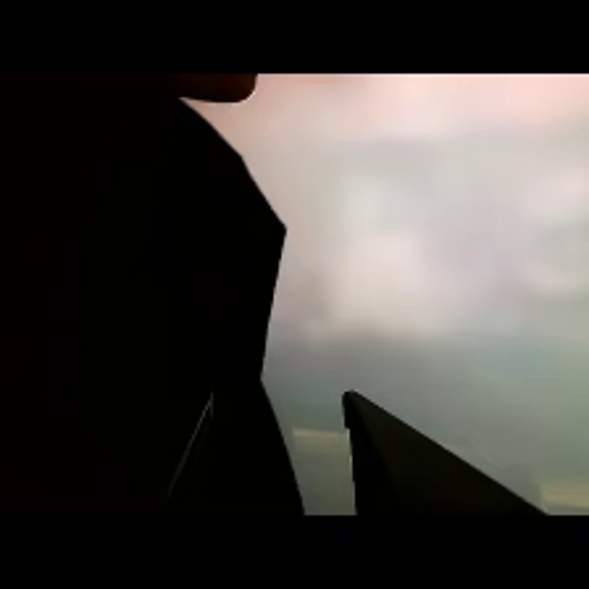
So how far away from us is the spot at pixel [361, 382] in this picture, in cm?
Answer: Approx. 28.5 centimeters
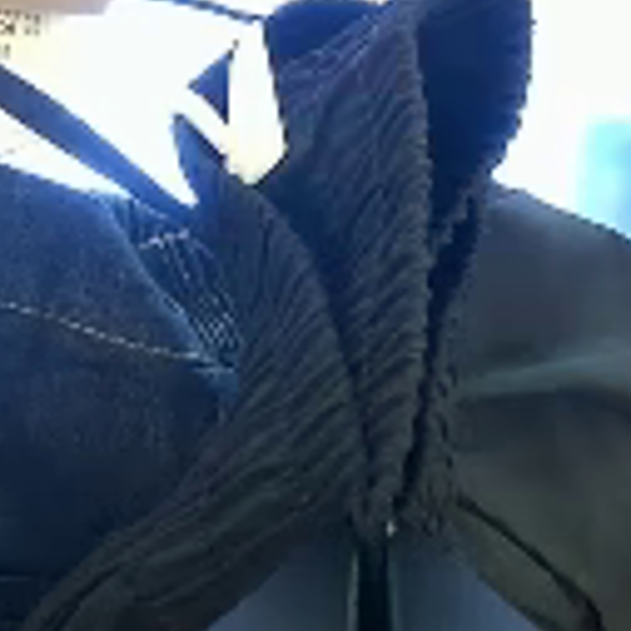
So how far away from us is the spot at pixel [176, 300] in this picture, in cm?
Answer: Approx. 34.0 centimeters
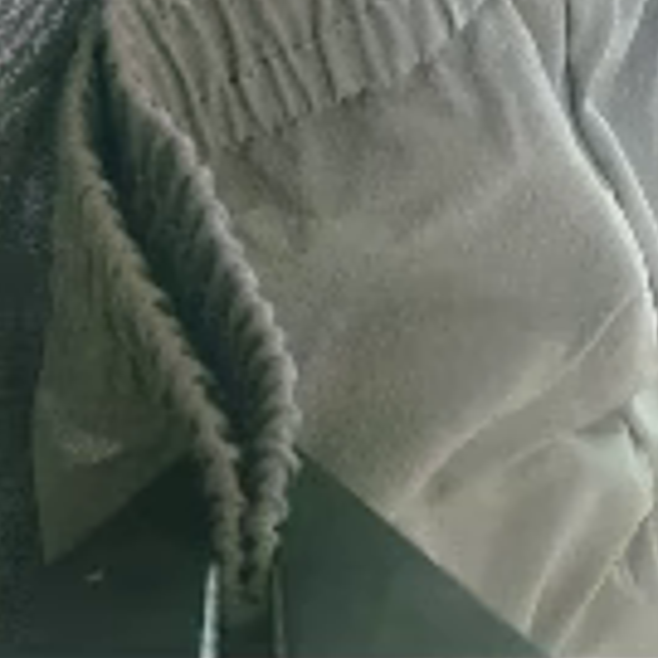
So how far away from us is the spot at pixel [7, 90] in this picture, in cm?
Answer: Approx. 17.6 centimeters
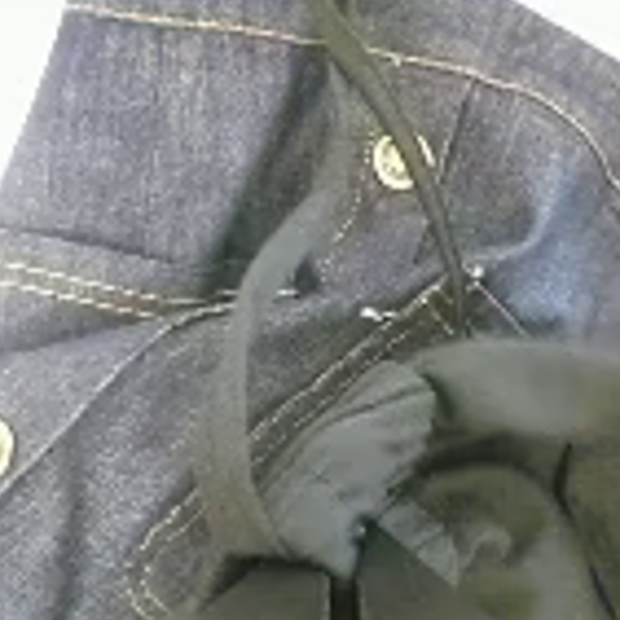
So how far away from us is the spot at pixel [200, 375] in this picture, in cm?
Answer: Approx. 32.4 centimeters
